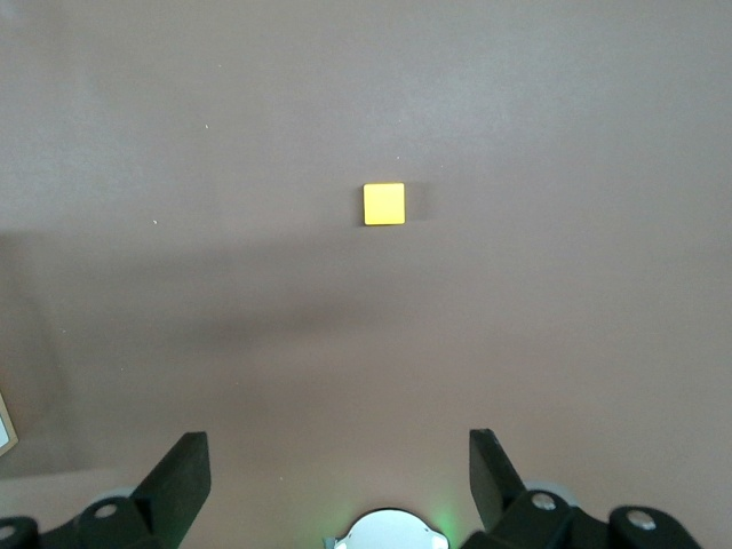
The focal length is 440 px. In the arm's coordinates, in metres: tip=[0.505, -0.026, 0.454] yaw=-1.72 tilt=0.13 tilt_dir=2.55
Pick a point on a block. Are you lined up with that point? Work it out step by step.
Block: at (382, 197)
Going straight down, the gripper lands at: (376, 241)
Offset right in the picture ≈ 0.010 m
Offset up in the picture ≈ 0.063 m
Picture right, in the arm's axes = (cos(yaw), sin(yaw)) = (cos(-1.72), sin(-1.72)) = (-0.149, -0.989)
Picture up, in the arm's axes = (-sin(yaw), cos(yaw)) = (0.989, -0.149)
Move = offset right * picture right + offset up * picture up = 0.010 * (-0.149, -0.989) + 0.063 * (0.989, -0.149) = (0.061, -0.019) m
New position = tip + move = (0.505, -0.026) + (0.061, -0.019) = (0.566, -0.045) m
Distance to move = sqrt(0.061^2 + (-0.019)^2) = 0.064 m
Lined up (within 0.02 m)? 0.064 >= 0.02, so no
